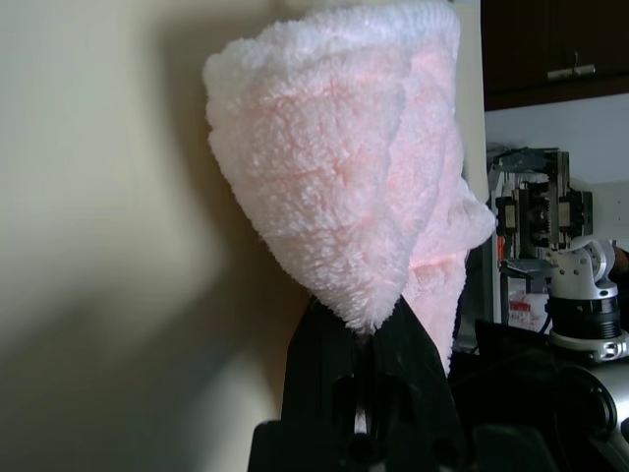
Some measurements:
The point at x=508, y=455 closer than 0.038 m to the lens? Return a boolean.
false
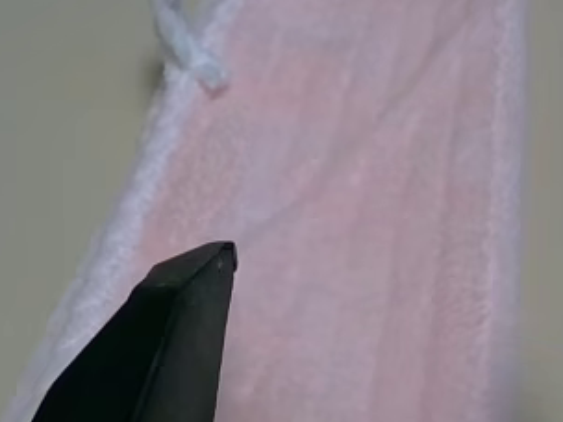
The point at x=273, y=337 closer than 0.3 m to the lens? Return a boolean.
true
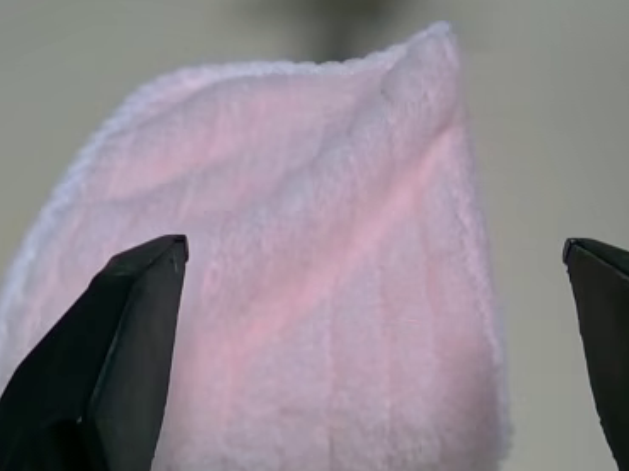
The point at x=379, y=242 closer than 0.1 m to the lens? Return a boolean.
false
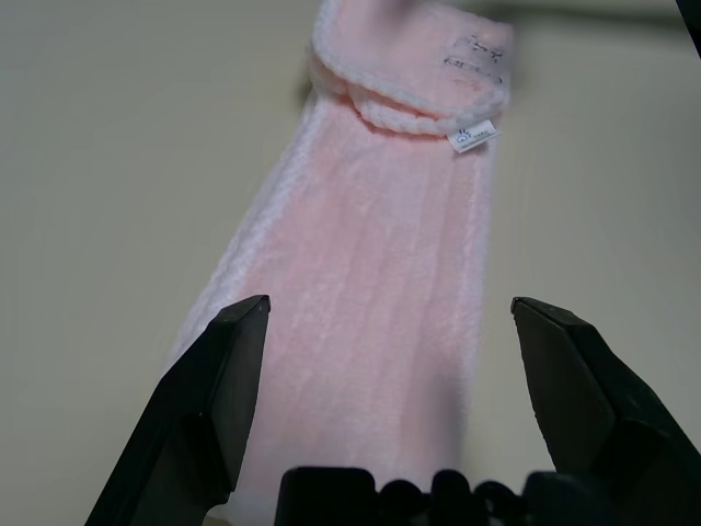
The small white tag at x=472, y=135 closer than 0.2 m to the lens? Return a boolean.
false
